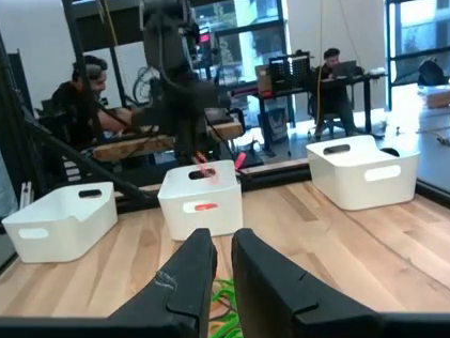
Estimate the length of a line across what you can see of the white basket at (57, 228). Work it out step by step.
Actual size ≈ 19.6 cm
Edge pixels: (16, 249), (114, 200)
Size in the image = √((114 − 16)² + (249 − 200)²) = 110 px
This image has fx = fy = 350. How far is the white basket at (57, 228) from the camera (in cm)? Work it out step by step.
Distance = focal length × actual size / size in the image = 350 × 19.6 / 110 = 62.4 cm
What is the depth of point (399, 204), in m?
0.567
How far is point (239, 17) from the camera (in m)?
3.760
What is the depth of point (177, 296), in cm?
6.5
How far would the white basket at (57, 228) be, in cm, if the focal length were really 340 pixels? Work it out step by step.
Distance = focal length × actual size / size in the image = 340 × 19.6 / 110 = 60.6 cm
